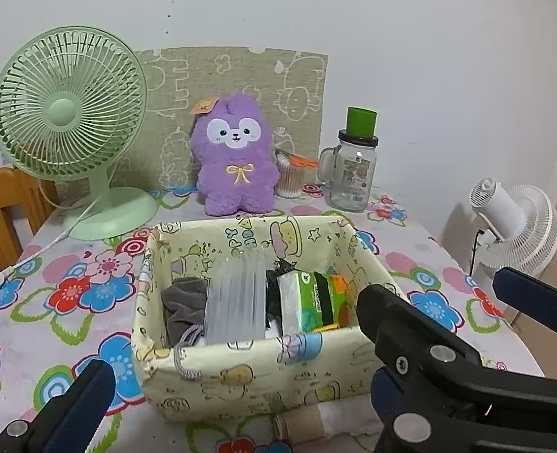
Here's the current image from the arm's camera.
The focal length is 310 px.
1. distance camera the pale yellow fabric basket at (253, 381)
7.0 in.
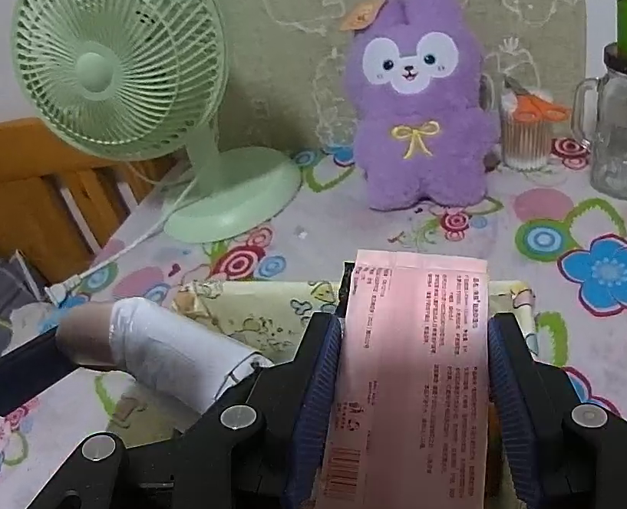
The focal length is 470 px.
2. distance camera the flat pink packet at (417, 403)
4.3 in.
